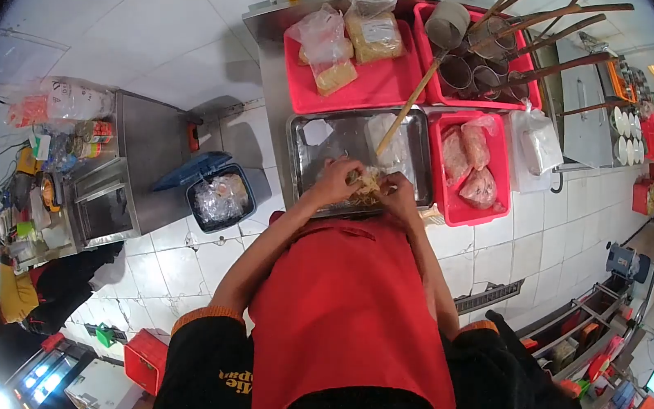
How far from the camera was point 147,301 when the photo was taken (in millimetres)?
1672

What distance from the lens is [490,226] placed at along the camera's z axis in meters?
1.563

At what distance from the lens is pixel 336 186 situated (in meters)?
0.560

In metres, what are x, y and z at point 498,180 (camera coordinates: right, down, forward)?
(0.503, -0.078, 0.614)

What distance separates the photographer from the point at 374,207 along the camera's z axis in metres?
0.701

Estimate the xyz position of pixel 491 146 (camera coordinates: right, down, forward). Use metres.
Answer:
(0.482, -0.180, 0.617)

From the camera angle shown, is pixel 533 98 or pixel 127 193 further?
pixel 127 193

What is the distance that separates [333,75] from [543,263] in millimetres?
2392

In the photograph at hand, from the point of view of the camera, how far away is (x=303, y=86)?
639 millimetres

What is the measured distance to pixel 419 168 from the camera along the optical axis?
669 mm

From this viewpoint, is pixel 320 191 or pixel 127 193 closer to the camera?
pixel 320 191

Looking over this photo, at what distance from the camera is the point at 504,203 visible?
23.79 inches

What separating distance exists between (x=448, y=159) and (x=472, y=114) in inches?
5.81

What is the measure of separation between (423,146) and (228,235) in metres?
1.367

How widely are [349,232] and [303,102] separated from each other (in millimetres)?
389

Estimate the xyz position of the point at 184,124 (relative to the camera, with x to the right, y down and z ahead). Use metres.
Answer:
(-0.825, -0.480, 1.245)

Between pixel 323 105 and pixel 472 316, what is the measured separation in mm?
2005

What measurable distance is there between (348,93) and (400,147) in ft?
0.792

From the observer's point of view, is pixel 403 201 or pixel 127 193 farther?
pixel 127 193

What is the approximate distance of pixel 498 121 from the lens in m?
0.560

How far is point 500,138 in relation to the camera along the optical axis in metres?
0.572
